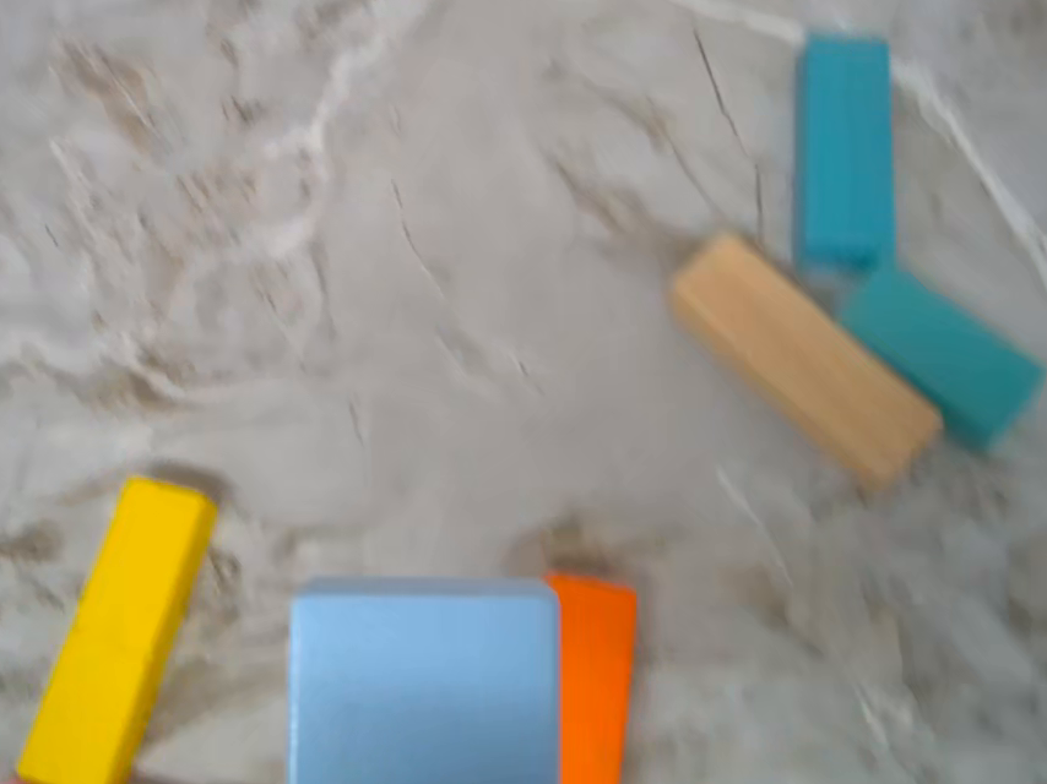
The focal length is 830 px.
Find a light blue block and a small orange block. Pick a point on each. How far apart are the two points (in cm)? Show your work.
Light blue block: pixel (845, 197), depth ~ 29.0 cm
Small orange block: pixel (600, 605), depth ~ 24.6 cm
Difference in the image plane ~ 15.6 cm
Depth difference = 29.0 - 24.6 = 4.4 cm
Distance = sqrt(difference in the image plane**2 + depth difference**2) = sqrt(15.6**2 + 4.4**2) = 16.2 cm
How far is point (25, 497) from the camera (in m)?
0.295
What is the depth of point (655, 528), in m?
0.268
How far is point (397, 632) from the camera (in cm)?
8.3
